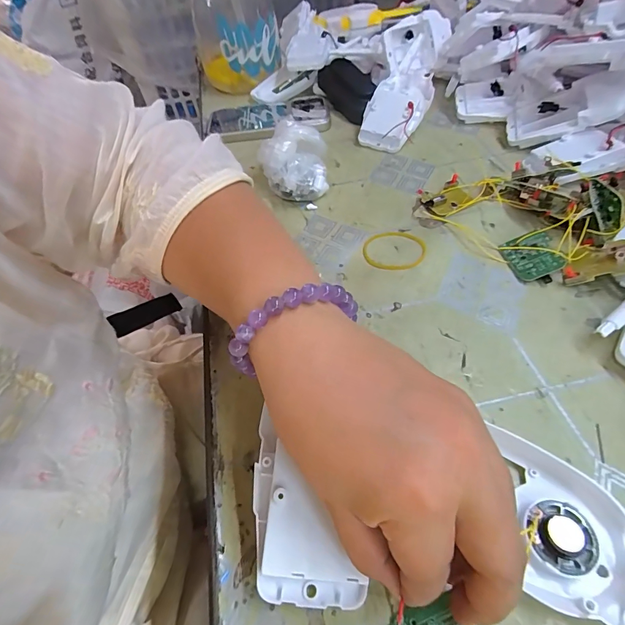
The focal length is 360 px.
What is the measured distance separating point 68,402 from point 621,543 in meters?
0.313

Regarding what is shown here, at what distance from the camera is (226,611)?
0.531ft

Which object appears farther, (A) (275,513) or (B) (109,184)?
(B) (109,184)

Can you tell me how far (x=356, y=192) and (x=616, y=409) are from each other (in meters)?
0.264

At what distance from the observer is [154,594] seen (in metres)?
0.256

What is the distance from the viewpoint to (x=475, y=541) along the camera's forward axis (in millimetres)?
117

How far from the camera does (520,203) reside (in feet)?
1.048

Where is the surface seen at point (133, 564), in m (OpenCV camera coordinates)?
(-0.121, 0.170, 0.245)

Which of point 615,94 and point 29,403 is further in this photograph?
point 615,94

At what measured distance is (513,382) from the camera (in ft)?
0.732

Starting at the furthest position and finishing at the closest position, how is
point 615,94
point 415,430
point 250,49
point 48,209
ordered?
point 250,49, point 615,94, point 48,209, point 415,430

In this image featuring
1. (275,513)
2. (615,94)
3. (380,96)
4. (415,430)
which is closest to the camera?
(415,430)

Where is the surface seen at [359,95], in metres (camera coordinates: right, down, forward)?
(0.055, -0.256, 0.430)

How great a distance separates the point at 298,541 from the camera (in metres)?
0.159

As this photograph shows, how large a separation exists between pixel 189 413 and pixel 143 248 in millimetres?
193

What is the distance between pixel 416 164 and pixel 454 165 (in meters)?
0.038

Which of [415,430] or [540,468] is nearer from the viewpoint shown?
[415,430]

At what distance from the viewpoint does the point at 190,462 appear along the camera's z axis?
344mm

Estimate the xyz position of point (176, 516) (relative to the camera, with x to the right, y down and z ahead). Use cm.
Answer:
(-10.7, 16.1, 28.6)

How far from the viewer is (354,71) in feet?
1.534

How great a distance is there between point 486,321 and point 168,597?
30.3 cm

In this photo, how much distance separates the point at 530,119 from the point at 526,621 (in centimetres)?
42.3

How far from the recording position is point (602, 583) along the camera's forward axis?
6.18 inches
